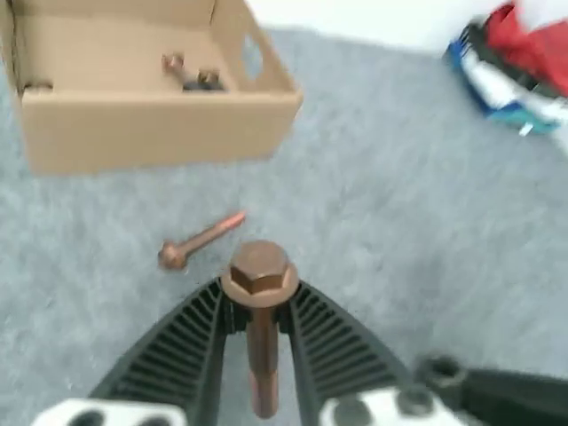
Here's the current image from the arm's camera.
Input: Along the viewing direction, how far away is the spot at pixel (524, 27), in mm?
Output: Roughly 586 mm
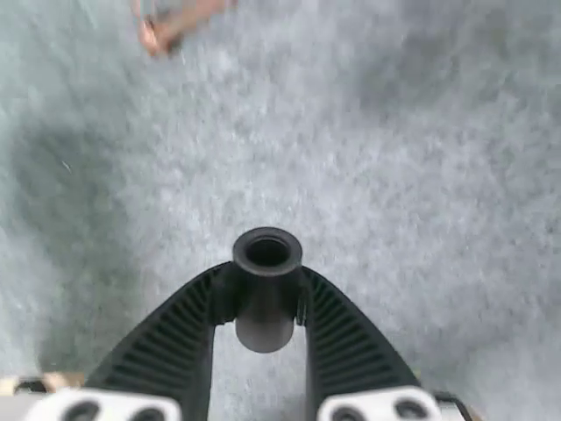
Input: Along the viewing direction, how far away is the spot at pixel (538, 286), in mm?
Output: Roughly 229 mm
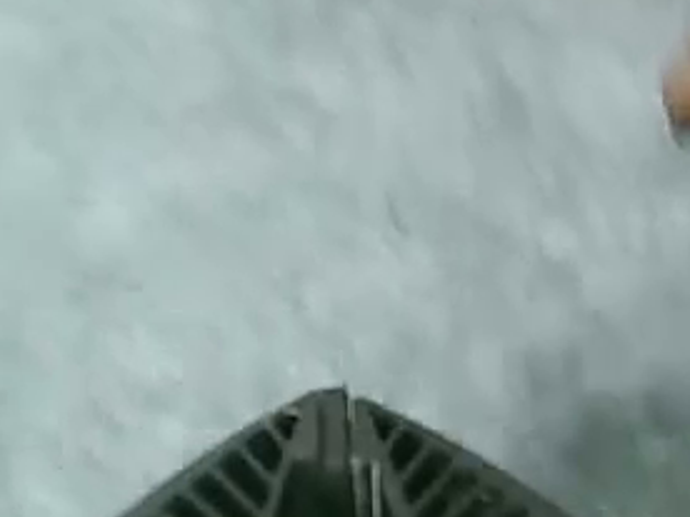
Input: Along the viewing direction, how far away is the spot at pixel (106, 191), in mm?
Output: Roughly 270 mm
